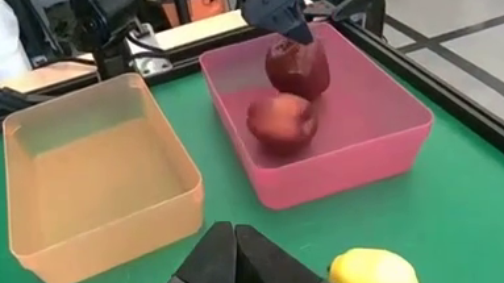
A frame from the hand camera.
[request] Distance from the end of the fingers to the red apple at <280, 115>, please. In cm, please.
[reply] 35.9 cm.
